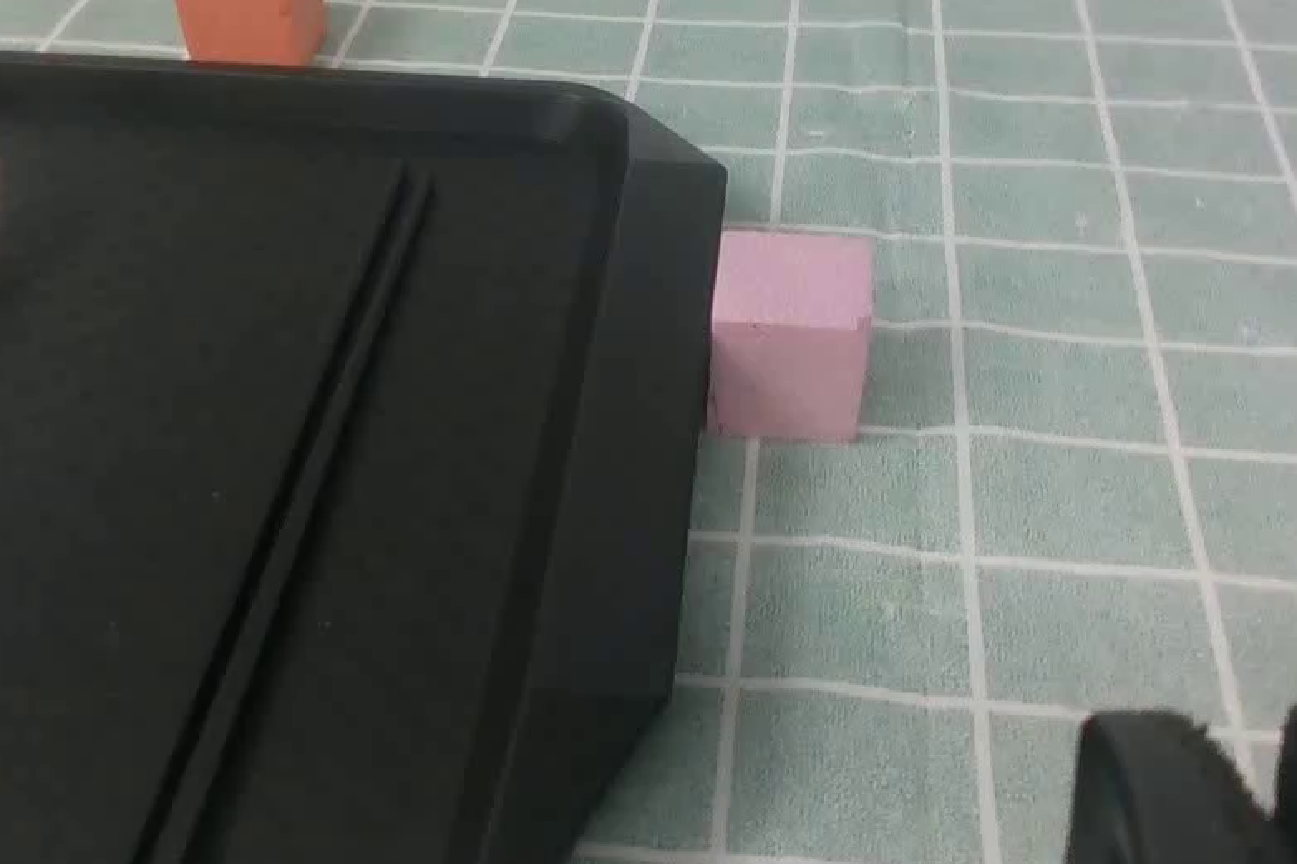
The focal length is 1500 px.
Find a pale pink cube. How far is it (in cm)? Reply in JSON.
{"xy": [791, 334], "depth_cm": 31.2}
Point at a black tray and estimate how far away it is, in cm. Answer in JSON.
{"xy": [32, 501], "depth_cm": 31.9}
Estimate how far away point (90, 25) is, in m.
0.49
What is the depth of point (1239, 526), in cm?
31.4
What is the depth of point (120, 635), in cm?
29.1
